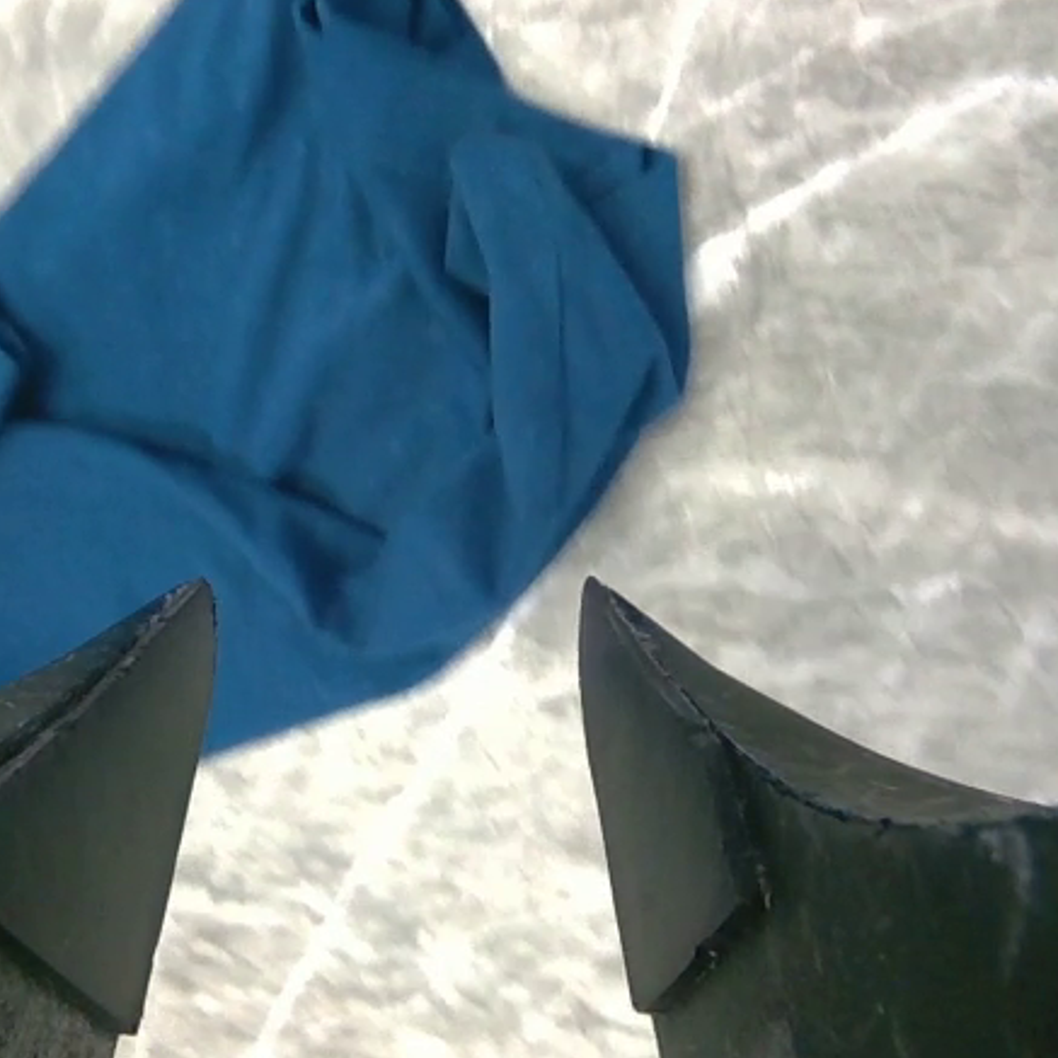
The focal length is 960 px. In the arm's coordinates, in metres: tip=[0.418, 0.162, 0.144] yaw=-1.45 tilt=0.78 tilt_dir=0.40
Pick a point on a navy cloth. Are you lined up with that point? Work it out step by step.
Navy cloth: at (318, 337)
Going straight down, the gripper lands at: (503, 522)
Error right in the image ≈ -0.062 m
Error up in the image ≈ 0.046 m
Image right, in the arm's axes = (cos(yaw), sin(yaw)) = (cos(-1.45), sin(-1.45)) = (0.121, -0.993)
Image up, in the arm's axes = (-sin(yaw), cos(yaw)) = (0.993, 0.121)
Move = error right · image right + error up · image up = -0.062 · (0.121, -0.993) + 0.046 · (0.993, 0.121) = (0.038, 0.067) m
New position = tip + move = (0.418, 0.162) + (0.038, 0.067) = (0.456, 0.229) m
Distance to move = √(0.038² + 0.067²) = 0.077 m
Lined up (within 0.02 m)? 0.077 ≥ 0.02, so no
